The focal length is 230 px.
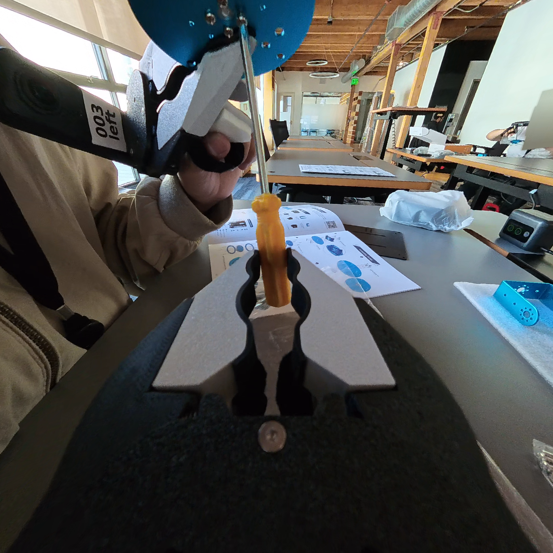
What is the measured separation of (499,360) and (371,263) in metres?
0.198

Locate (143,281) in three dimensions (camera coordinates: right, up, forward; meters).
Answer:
(-0.192, -0.007, 0.336)

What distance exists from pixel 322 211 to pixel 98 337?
0.481 m

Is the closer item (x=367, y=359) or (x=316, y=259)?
(x=367, y=359)

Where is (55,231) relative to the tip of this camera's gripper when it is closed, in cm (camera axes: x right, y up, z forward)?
(-20.9, 2.8, 6.8)

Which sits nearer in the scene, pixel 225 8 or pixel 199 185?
pixel 225 8

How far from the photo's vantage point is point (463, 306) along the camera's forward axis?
300mm

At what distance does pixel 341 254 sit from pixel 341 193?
0.747m

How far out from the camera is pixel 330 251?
0.419 m

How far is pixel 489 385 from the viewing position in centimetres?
20.8

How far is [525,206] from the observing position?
1991 millimetres

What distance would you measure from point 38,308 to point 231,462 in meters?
0.245

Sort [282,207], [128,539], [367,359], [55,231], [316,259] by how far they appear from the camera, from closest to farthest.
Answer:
[128,539], [367,359], [55,231], [316,259], [282,207]

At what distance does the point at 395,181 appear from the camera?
98.3 centimetres

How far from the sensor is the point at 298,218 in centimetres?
51.2

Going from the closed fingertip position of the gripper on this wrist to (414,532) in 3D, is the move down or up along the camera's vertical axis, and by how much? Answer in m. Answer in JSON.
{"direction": "down", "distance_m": 0.057}

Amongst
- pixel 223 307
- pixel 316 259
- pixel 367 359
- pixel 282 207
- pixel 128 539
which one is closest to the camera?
pixel 128 539

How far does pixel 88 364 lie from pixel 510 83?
7.116m

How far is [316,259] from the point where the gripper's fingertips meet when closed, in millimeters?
250

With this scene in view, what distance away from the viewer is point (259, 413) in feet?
0.604

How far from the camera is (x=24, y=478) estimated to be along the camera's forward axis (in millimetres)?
148

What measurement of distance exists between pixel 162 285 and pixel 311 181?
2.826 ft

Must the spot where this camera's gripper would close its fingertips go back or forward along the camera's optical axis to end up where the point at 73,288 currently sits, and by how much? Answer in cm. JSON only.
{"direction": "forward", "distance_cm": 8.1}

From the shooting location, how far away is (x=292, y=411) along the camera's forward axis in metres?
0.186

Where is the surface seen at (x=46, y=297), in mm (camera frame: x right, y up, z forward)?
(-199, -18, 200)

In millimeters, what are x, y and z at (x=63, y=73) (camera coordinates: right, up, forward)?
(-1552, 1480, 1690)
